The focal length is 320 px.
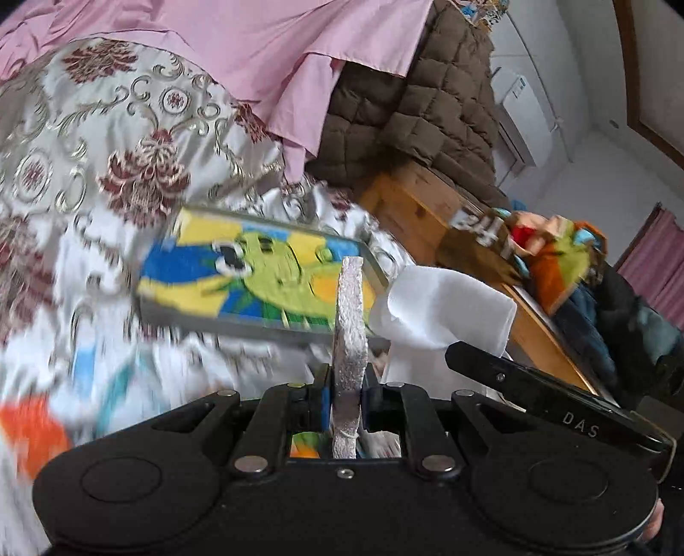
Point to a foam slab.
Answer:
[351,325]

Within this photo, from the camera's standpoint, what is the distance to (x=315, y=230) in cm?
57.1

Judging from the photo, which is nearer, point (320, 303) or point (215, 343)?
point (215, 343)

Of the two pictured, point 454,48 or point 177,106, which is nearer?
point 177,106

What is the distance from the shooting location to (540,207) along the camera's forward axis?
2.454m

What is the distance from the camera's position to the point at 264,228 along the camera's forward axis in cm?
53.4

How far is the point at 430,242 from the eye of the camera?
635mm

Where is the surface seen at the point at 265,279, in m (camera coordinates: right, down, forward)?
(-0.116, -0.021, 0.451)

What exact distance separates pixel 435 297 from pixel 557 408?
10.4 centimetres

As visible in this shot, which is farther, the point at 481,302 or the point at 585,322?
the point at 585,322

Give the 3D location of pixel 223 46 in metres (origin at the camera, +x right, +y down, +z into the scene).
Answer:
(-0.344, -0.696, 0.645)

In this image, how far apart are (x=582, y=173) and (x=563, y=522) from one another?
3226 millimetres

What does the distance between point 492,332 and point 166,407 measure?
0.249 metres

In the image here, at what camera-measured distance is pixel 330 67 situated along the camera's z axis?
2.032 feet

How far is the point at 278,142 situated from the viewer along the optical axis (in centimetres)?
66.5

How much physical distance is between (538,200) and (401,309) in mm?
2944

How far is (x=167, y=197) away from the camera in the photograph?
454 mm

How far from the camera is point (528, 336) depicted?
488 mm
